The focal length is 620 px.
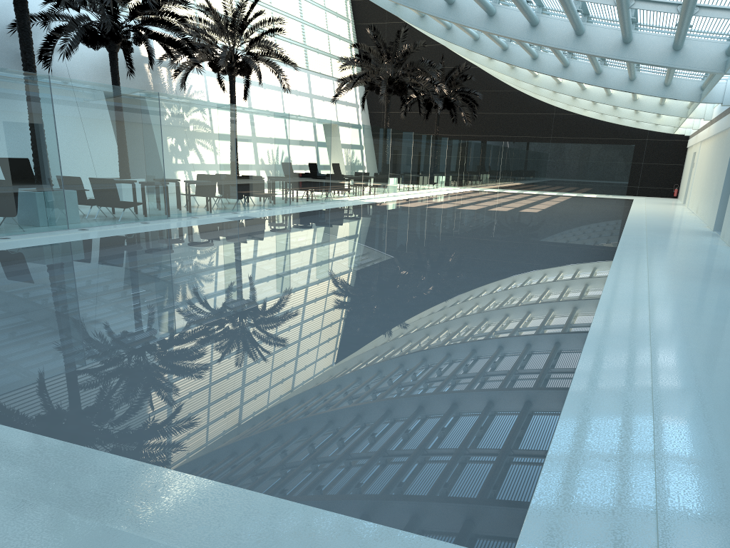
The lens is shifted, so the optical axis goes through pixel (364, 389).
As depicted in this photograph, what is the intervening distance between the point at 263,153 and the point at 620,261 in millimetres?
10773

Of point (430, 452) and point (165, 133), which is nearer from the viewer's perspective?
point (430, 452)

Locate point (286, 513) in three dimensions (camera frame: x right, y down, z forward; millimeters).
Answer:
(-356, 564, 2837)

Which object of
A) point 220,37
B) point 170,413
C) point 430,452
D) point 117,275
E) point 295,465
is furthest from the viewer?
point 220,37

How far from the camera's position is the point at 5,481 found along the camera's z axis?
2.98m

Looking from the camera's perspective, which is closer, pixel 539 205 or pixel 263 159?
pixel 263 159

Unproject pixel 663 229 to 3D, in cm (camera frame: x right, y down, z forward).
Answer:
(792, -425, 1649)

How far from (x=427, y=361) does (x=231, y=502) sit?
2.57m

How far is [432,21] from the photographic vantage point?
63.5ft

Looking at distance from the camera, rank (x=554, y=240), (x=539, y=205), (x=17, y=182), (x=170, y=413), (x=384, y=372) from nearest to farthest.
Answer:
(x=170, y=413) → (x=384, y=372) → (x=17, y=182) → (x=554, y=240) → (x=539, y=205)

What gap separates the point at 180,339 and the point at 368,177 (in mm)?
20664

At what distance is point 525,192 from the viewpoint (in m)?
35.4

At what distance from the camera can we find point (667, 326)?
6.32 metres

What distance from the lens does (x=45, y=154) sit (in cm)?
1112

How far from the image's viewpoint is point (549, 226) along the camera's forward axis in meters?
16.6

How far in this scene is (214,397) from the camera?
416 centimetres

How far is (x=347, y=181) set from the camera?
22.7 metres

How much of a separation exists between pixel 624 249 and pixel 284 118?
1072 cm

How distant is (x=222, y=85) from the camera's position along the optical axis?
24.2m

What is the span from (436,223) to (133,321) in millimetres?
11599

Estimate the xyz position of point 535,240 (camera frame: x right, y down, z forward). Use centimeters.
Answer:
(368, -324, 1347)

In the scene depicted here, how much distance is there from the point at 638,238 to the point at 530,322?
31.3 ft

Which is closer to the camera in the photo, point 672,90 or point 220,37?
point 672,90
